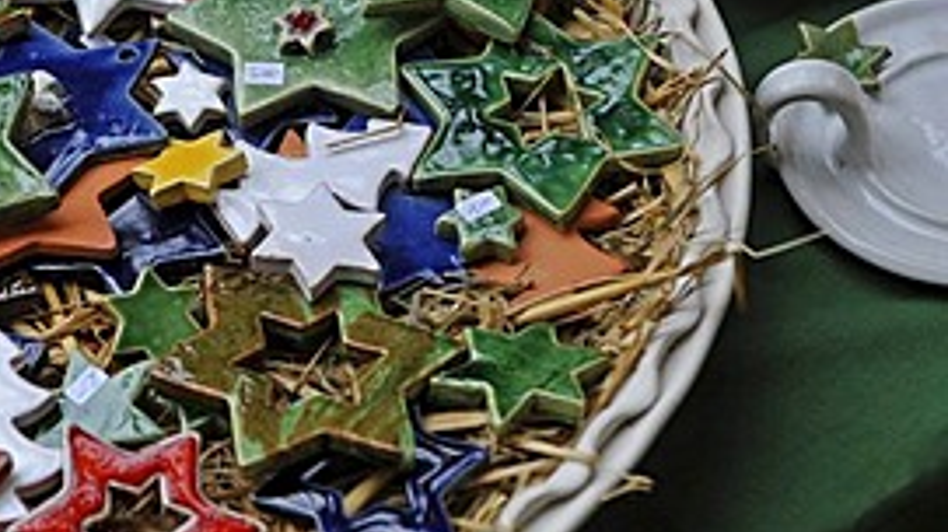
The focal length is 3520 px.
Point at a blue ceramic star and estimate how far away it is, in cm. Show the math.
Location: (376, 516)
Opposite edges: (264, 509), (484, 460)
Size in the image = √((484 - 264)² + (509 - 460)²) = 225 px
Physical size ≈ 7.2 cm
Depth = focal length × physical size / size in the image = 3520 × 7.2 / 225 = 112.6 cm
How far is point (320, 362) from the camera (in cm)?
117.6
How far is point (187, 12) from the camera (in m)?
1.249
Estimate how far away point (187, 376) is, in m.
1.157
